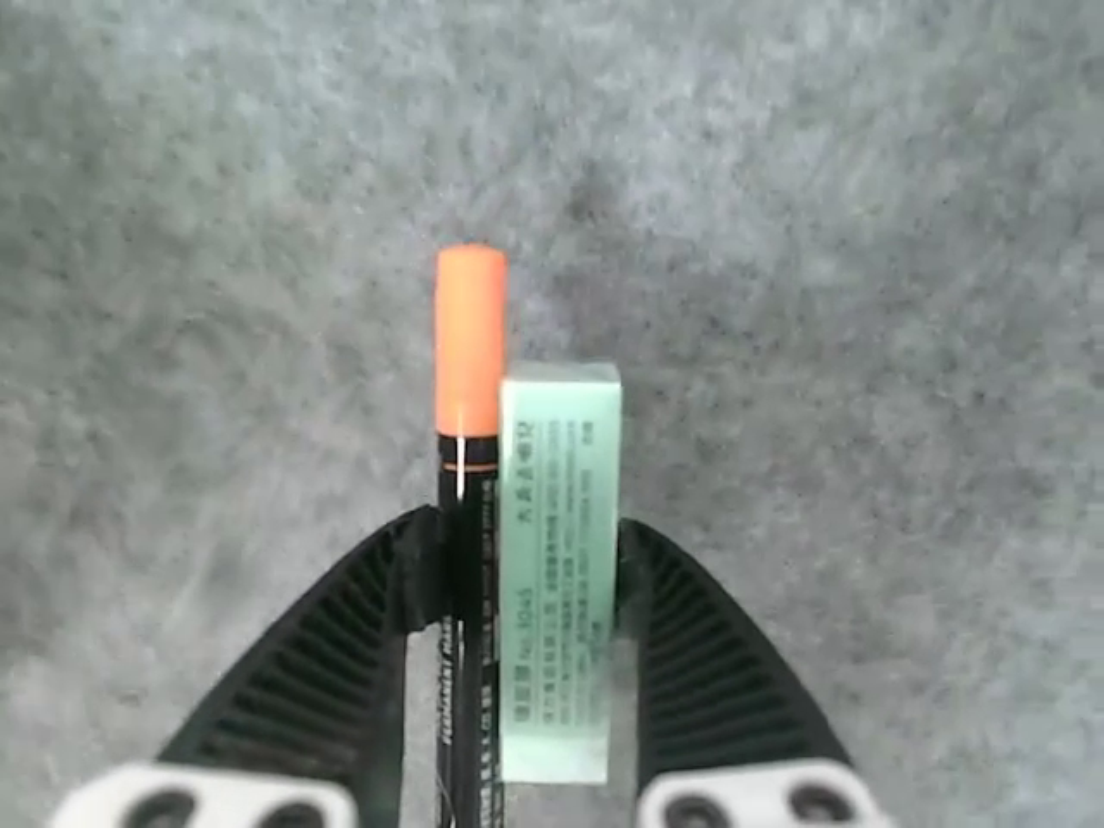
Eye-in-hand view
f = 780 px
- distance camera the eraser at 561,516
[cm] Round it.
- Roughly 11 cm from the viewpoint.
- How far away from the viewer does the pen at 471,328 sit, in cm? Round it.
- It's roughly 11 cm from the lens.
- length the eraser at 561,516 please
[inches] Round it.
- Maybe 3 in.
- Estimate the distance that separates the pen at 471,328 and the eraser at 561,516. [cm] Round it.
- They're about 3 cm apart.
